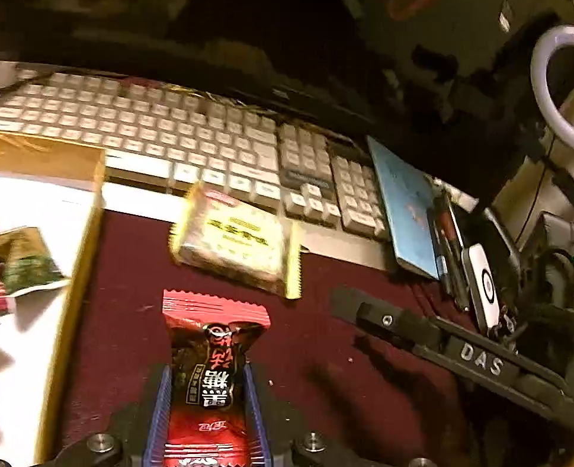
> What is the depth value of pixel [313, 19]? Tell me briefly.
The camera sees pixel [313, 19] at a depth of 326 mm.
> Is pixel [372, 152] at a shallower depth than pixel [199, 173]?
Nope.
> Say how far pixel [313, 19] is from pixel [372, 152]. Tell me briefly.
The Euclidean distance from pixel [313, 19] to pixel [372, 152] measures 164 mm.
